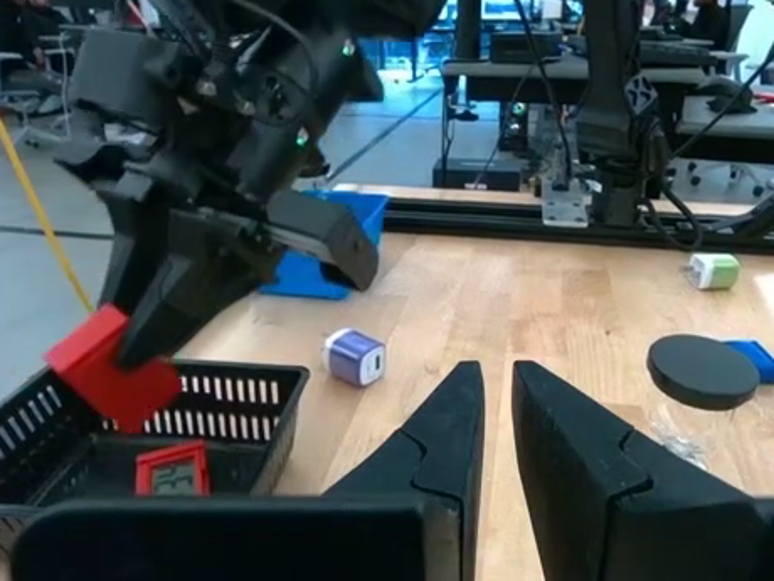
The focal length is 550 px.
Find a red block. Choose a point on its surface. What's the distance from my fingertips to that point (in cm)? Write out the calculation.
Where the fingertips would meet: pixel (492, 379), depth: about 11.0 cm
Red block: pixel (132, 394), depth: about 26.0 cm
Forward = object depth - fingertip depth = 26.0 - 11.0 = 15.0 cm
Right of the fingertips: about -15.9 cm
Down from the fingertips: about 3.4 cm
Distance = sqrt(forward^2 + right^2 + down^2) = sqrt(15.0^2 + (-15.9)^2 + 3.4^2) = 22.1 cm
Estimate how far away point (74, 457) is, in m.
0.32
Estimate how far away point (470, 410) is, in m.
0.08
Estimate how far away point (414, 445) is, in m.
0.07
